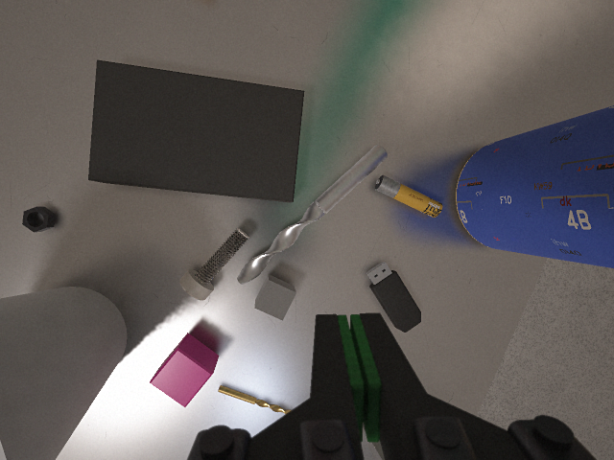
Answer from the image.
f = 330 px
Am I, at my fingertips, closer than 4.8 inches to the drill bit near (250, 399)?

No

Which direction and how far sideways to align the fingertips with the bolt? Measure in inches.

2.7 inches left

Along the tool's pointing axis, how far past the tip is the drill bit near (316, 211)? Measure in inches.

5.0 inches

